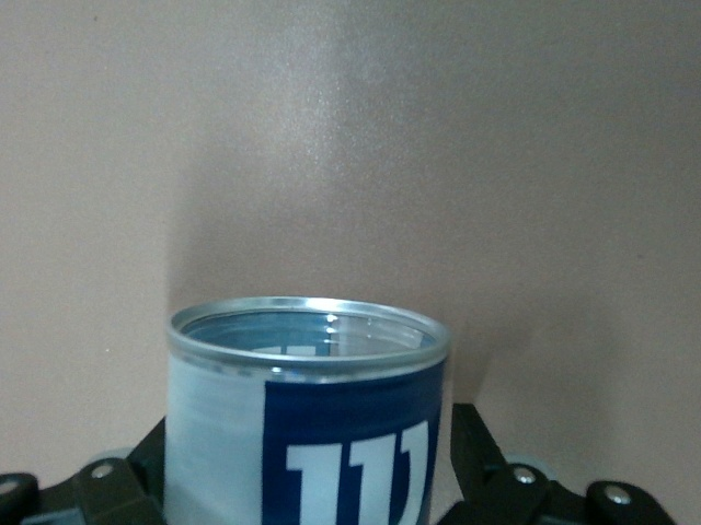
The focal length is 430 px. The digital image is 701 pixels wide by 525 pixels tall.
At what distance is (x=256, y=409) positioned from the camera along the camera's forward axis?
0.095 metres

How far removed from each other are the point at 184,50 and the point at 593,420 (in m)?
0.200

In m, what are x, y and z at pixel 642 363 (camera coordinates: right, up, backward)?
(0.102, -0.034, -0.149)

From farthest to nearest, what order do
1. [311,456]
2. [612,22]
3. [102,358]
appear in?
[102,358] → [612,22] → [311,456]

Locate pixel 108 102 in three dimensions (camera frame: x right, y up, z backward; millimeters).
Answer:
(-91, 61, -156)

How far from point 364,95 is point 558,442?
0.143m

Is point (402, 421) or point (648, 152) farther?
point (648, 152)

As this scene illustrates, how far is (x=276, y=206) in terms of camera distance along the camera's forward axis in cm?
15.4

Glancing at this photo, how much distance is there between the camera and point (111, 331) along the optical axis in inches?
6.42

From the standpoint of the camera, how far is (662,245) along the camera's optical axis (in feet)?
0.477

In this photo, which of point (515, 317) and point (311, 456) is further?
point (515, 317)

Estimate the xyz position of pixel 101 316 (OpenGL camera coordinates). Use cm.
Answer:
(-9.8, -1.9, -16.3)

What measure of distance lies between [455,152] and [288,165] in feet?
0.194

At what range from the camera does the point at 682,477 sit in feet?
0.496

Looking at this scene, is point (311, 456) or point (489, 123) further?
point (489, 123)

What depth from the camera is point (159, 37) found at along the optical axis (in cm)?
15.3

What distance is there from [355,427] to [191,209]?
10.2 centimetres

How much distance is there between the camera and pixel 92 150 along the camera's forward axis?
0.158 m

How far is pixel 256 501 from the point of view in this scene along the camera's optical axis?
0.318 ft

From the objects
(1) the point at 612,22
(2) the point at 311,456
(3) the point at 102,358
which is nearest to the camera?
(2) the point at 311,456

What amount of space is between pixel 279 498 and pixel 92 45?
6.58 inches

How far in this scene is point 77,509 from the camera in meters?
0.095
